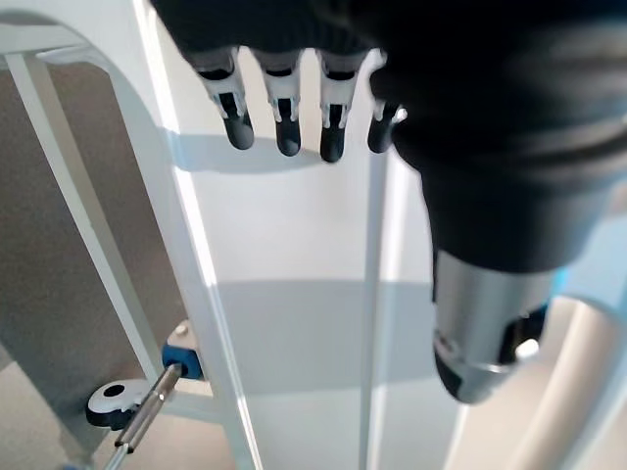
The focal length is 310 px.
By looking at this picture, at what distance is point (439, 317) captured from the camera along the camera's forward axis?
0.08 metres

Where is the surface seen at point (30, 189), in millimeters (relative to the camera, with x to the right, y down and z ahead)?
(-456, -98, 484)

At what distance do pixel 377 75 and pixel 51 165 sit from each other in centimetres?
52.3

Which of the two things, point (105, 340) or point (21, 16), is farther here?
point (105, 340)

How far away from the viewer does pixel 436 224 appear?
65 millimetres

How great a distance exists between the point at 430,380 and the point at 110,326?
0.64 m

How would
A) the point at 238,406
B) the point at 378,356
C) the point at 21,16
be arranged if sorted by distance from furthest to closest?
the point at 238,406 → the point at 378,356 → the point at 21,16

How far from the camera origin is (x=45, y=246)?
509mm

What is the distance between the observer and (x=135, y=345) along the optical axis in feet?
1.79

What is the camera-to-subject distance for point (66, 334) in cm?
54.5

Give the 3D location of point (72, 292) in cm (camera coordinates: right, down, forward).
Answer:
(-44.3, 7.4, 55.3)

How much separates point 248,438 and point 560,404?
308 mm

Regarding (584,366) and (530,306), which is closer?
(530,306)

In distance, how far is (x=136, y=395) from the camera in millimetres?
585

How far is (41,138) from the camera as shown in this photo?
1.327ft

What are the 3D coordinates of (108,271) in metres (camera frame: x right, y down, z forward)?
(-0.329, 0.032, 0.479)

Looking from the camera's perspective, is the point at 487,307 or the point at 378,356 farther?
the point at 378,356

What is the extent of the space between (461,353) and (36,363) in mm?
678

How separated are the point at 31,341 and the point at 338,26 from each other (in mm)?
666

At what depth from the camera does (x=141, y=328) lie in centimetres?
53.9

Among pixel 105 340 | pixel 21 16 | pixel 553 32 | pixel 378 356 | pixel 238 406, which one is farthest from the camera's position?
pixel 105 340

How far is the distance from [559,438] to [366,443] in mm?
181

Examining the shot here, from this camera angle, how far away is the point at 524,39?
0.135 ft
